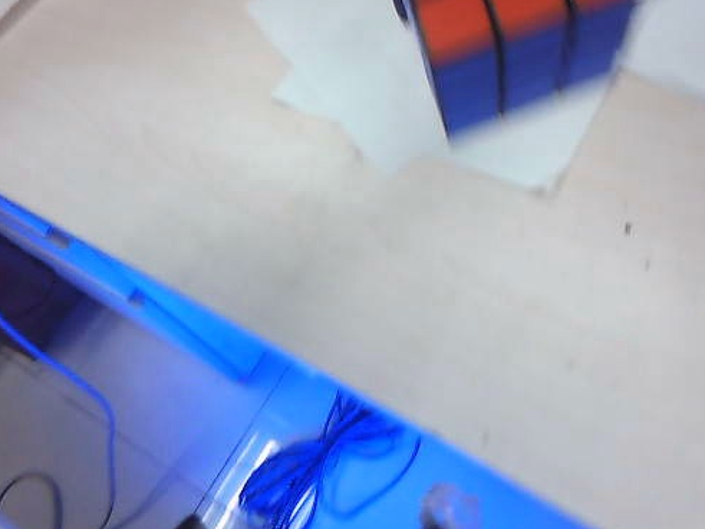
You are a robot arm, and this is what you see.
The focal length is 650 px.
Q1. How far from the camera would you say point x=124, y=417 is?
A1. Approx. 128.9 centimetres

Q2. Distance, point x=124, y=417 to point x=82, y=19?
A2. Approx. 91.3 centimetres

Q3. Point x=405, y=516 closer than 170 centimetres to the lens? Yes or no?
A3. Yes

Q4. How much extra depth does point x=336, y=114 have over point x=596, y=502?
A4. Approx. 14.5 centimetres

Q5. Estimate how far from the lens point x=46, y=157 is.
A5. Approx. 49.4 centimetres

